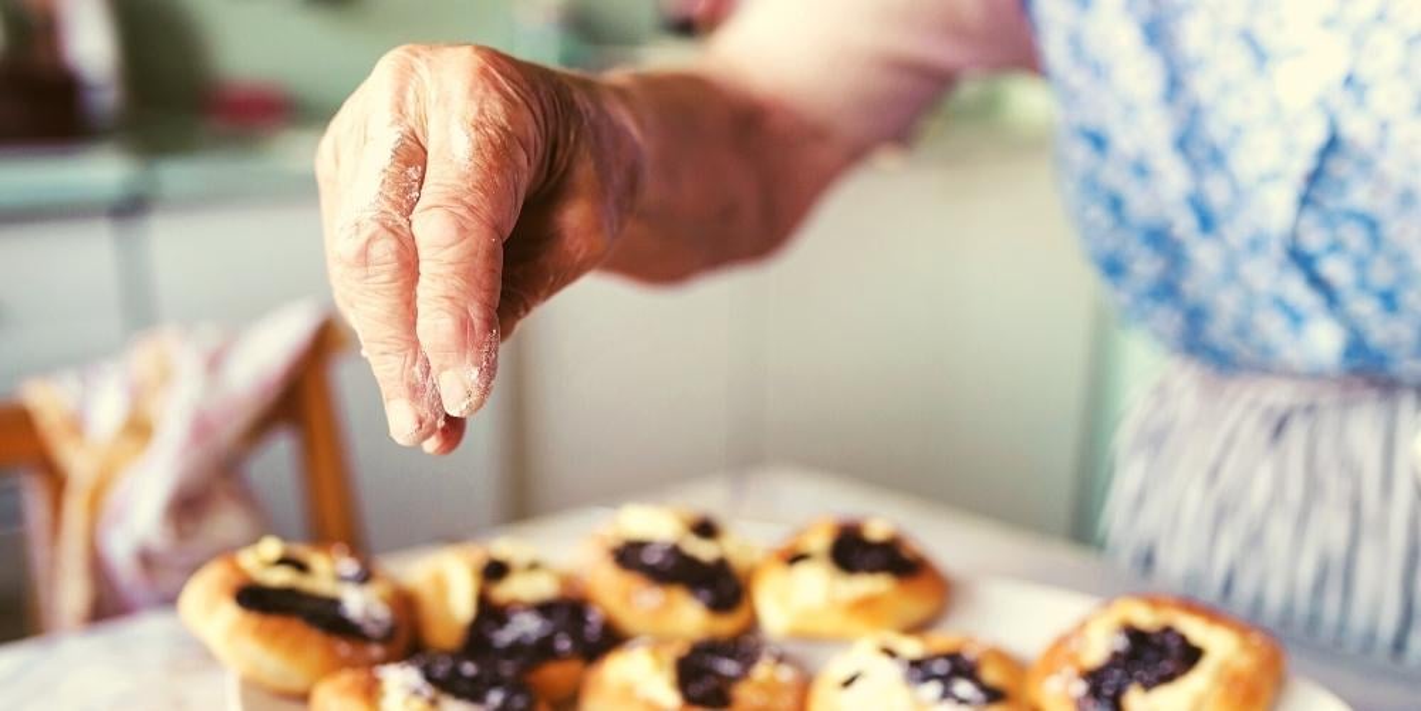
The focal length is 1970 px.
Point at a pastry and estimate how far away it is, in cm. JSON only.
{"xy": [294, 613], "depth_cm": 66.6}
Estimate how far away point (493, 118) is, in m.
0.529
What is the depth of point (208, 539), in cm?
93.1
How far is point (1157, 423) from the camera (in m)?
0.781
